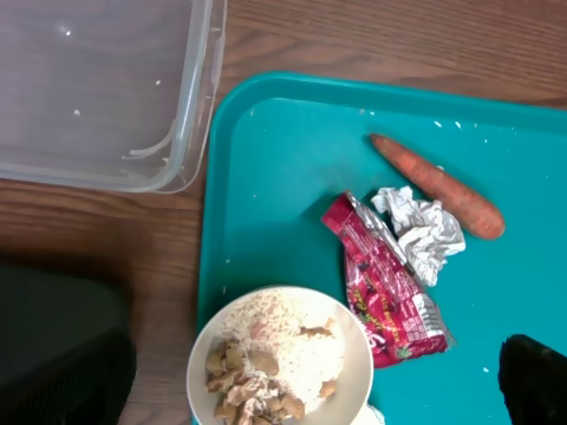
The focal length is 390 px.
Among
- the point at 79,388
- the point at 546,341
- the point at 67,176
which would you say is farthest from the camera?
the point at 546,341

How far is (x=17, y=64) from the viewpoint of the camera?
0.861 ft

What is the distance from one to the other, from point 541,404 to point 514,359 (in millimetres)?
12

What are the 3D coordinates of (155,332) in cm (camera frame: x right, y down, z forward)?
(-9.2, 8.7, 28.7)

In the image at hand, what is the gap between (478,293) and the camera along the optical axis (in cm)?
30.4

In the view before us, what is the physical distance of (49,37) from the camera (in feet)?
0.861

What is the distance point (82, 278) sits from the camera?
0.274 meters

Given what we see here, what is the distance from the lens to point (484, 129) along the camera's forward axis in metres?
0.293

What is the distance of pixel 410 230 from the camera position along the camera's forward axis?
0.834ft

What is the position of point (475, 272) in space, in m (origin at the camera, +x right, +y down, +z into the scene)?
(0.158, 0.049, 0.303)

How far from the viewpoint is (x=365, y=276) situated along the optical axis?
26.7 centimetres

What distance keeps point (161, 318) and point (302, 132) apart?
0.169m

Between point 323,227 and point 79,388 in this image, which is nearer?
point 79,388

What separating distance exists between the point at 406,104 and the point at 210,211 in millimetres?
163

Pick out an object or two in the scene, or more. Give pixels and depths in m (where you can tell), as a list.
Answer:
- red wrapper (389,289): 0.262 m
- small white bowl (282,361): 0.269 m
- crumpled paper scrap (419,230): 0.255 m
- teal tray (282,154): 0.281 m
- orange carrot stick (436,194): 0.272 m
- clear tub (58,96)

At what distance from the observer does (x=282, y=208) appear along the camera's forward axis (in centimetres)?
28.4

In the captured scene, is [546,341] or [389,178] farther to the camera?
[546,341]

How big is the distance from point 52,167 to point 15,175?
0.067 ft
